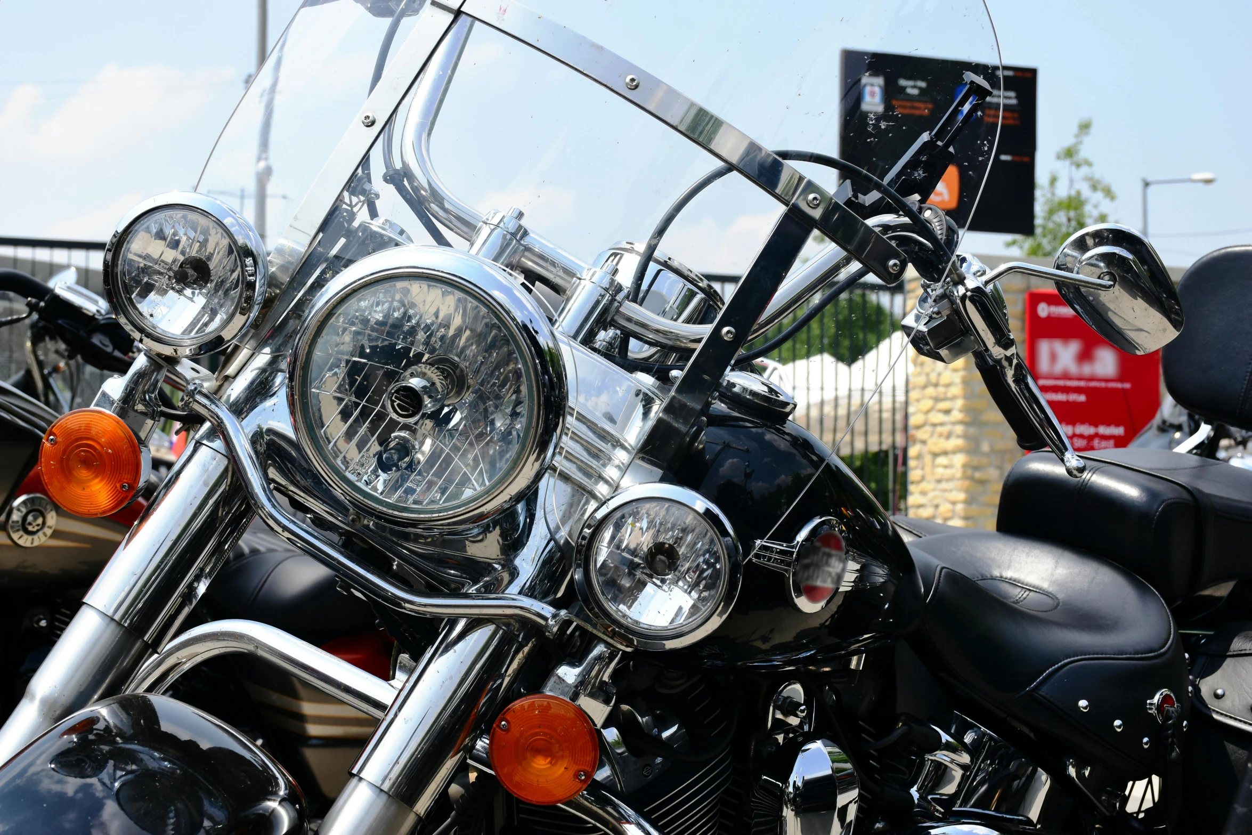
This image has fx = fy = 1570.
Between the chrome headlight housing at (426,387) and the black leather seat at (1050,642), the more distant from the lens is the black leather seat.
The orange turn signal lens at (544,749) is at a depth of 1.22 m.
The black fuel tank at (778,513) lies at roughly 1.33 m from the camera.
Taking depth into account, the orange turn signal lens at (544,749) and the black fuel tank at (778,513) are 0.28 m apart.
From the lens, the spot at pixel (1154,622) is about 1.67 m away.
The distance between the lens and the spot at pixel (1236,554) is 1.81 m.
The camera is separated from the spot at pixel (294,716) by 1.73 m.
